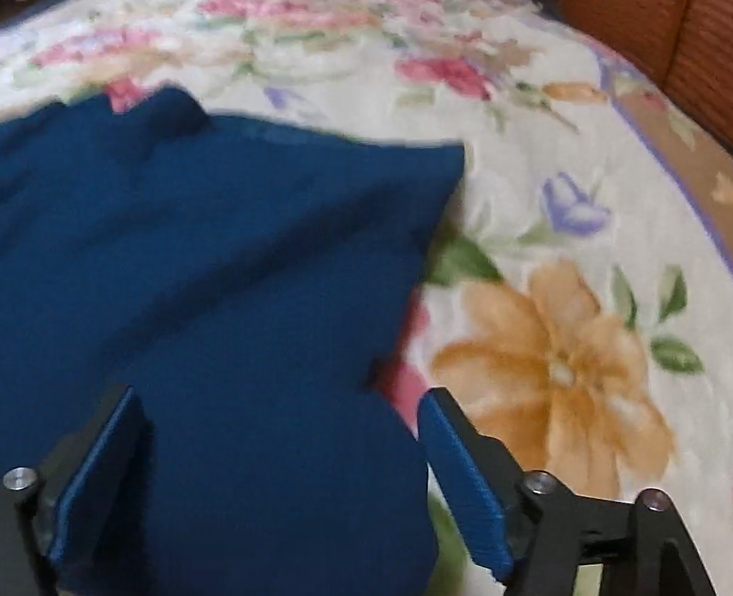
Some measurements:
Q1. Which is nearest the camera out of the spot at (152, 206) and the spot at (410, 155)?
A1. the spot at (152, 206)

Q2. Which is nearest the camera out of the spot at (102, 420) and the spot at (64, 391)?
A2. the spot at (102, 420)

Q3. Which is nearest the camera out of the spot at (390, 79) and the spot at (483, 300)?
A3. the spot at (483, 300)

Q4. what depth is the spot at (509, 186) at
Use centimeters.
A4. 33.1 centimeters

